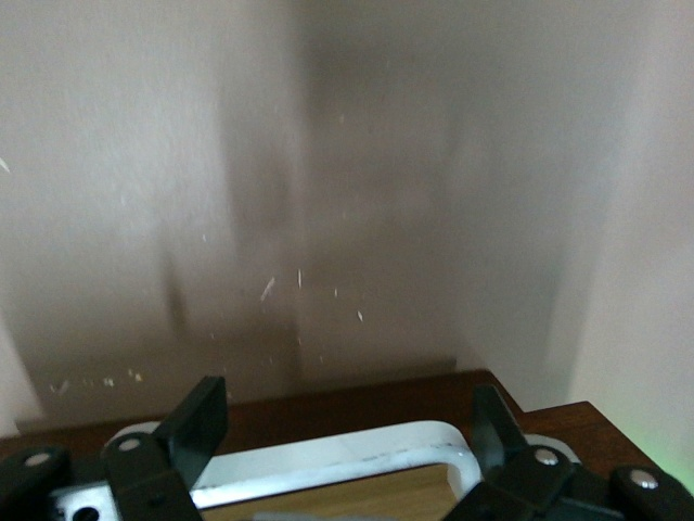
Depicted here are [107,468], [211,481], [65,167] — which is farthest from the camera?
[65,167]

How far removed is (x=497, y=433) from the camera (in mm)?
118

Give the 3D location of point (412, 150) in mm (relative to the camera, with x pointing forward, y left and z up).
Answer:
(239, -35, 65)

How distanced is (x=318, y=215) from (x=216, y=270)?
0.225 ft

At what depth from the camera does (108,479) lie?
0.10m

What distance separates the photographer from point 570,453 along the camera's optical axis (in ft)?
0.69

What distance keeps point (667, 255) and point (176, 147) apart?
1.096 ft

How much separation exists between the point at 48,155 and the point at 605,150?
12.39 inches

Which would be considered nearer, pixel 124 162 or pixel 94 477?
pixel 94 477

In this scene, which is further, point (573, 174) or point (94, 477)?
point (573, 174)

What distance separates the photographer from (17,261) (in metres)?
0.23

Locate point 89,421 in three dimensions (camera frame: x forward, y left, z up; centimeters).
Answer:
(27.3, 17.1, -10.3)

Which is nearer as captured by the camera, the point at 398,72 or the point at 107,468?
the point at 107,468

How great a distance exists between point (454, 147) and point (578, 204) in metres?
0.10

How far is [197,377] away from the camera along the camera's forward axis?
0.27m

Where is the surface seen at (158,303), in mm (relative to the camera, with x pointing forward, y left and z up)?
(250, 114, -23)

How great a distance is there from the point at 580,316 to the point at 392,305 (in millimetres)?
147

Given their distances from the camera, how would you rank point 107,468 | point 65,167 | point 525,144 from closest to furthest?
1. point 107,468
2. point 65,167
3. point 525,144

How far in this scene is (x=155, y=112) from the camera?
20.9 centimetres

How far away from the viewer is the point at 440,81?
227 mm

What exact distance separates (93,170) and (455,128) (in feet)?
0.64

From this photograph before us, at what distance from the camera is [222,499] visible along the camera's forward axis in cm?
13.3

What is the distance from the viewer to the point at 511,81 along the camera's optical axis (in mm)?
233
